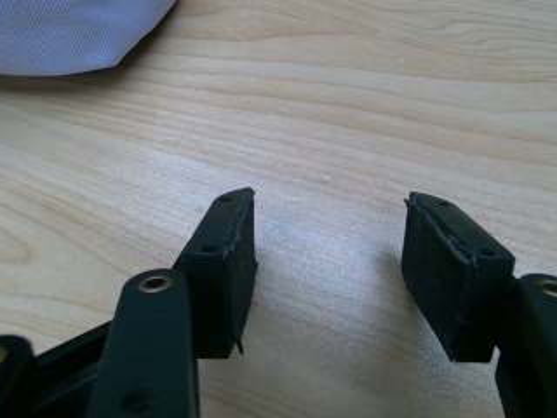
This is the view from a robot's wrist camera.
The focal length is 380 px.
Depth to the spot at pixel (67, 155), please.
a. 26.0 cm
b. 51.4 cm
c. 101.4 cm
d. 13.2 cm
d. 13.2 cm
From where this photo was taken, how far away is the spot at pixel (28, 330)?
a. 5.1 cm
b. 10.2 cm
b. 10.2 cm
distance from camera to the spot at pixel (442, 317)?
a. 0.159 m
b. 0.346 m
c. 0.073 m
c. 0.073 m
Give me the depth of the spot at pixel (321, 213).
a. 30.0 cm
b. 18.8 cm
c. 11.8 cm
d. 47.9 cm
c. 11.8 cm
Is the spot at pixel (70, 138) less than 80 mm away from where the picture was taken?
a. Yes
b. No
b. No
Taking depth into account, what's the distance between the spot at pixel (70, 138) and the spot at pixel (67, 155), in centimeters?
0.8 cm
